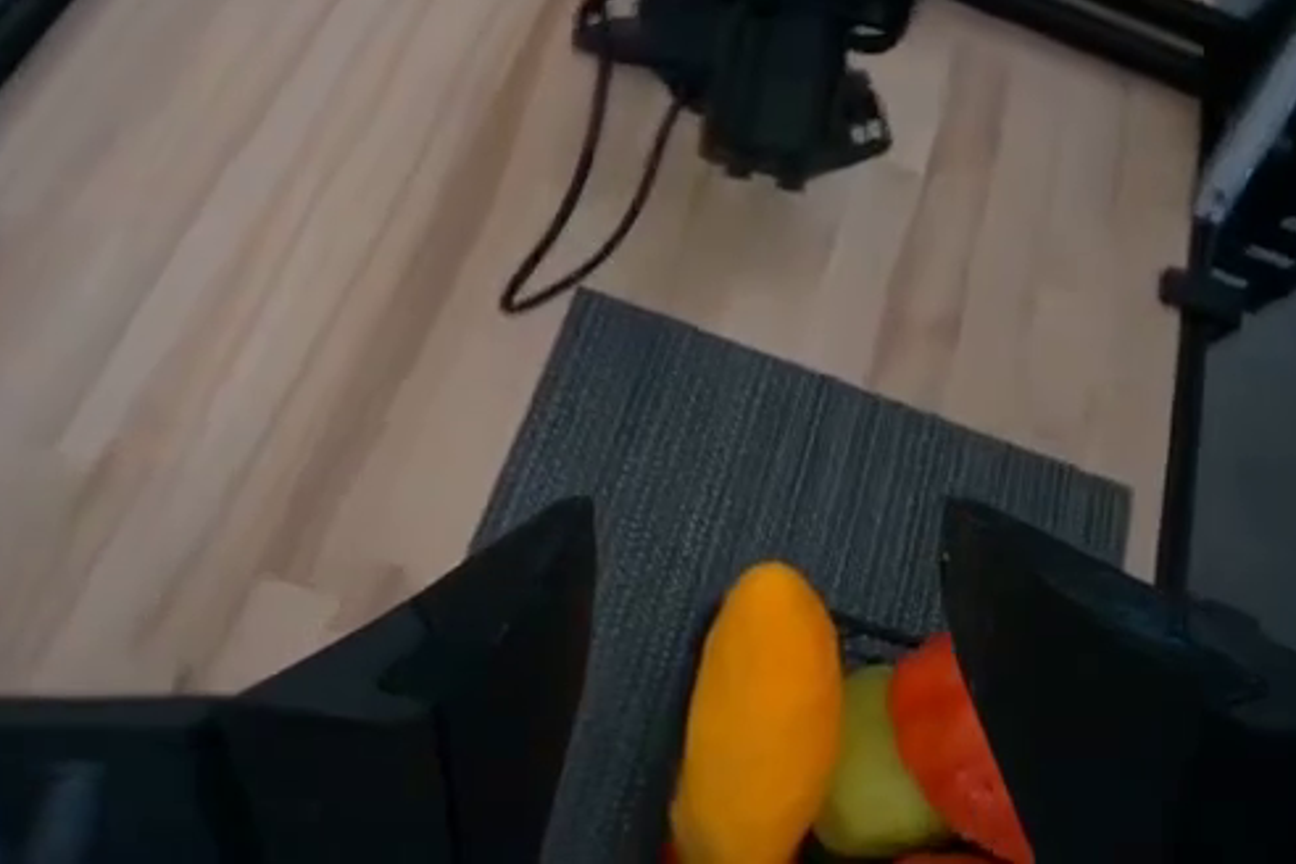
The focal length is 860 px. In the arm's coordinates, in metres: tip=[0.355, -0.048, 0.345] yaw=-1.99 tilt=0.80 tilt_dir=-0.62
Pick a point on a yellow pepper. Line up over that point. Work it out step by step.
Yellow pepper: at (757, 707)
Spot straight below the gripper: (590, 730)
Error right in the picture: about 0.045 m
Error up in the picture: about -0.002 m
Picture right, in the arm's axes = (cos(yaw), sin(yaw)) = (cos(-1.99), sin(-1.99)) = (-0.407, -0.913)
Picture up, in the arm's axes = (-sin(yaw), cos(yaw)) = (0.913, -0.407)
Move = error right * picture right + error up * picture up = 0.045 * (-0.407, -0.913) + (-0.002) * (0.913, -0.407) = (-0.020, -0.040) m
Target = tip + move = (0.355, -0.048) + (-0.020, -0.040) = (0.335, -0.088) m
Distance to move = sqrt((-0.020)^2 + (-0.040)^2) = 0.045 m
Lined up to begin with (within 0.02 m)? 0.045 >= 0.02, so no
